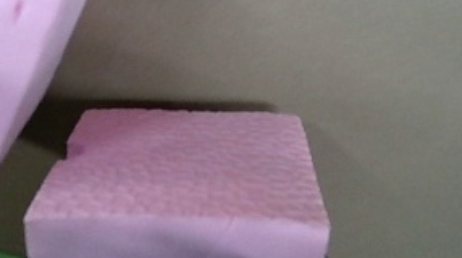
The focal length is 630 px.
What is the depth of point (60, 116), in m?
0.184
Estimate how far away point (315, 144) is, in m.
0.190
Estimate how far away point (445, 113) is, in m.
0.189
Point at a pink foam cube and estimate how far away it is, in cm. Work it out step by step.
Location: (180, 224)
Edges: (27, 216), (325, 253)
Size in pixels = √((325 - 27)² + (253 - 216)²) = 300 px
Real size ≈ 5.8 cm
Distance from the camera = focal length × real size / size in pixels = 630 × 5.8 / 300 = 12.2 cm
